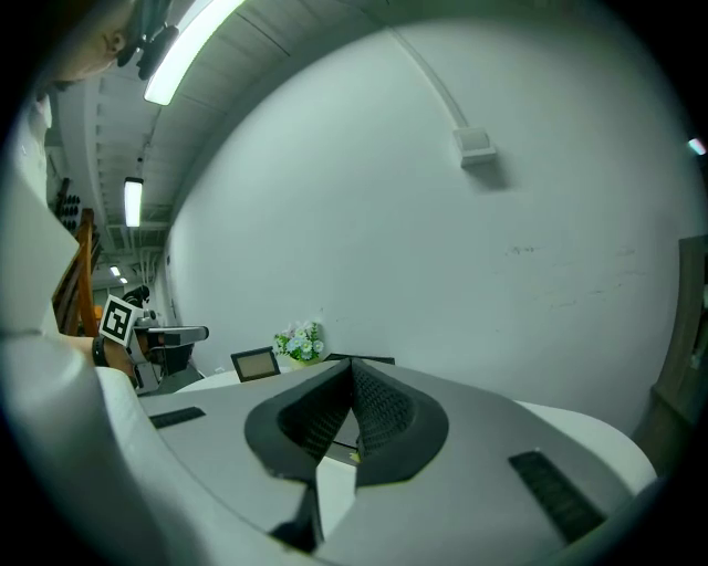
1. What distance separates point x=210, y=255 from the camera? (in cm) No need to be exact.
93 cm
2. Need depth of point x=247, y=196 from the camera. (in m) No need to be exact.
0.68 m
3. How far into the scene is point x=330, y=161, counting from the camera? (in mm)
466 mm
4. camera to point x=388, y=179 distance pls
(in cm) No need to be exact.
40 cm
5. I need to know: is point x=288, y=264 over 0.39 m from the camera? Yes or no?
Yes
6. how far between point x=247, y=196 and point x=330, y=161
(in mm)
487 mm
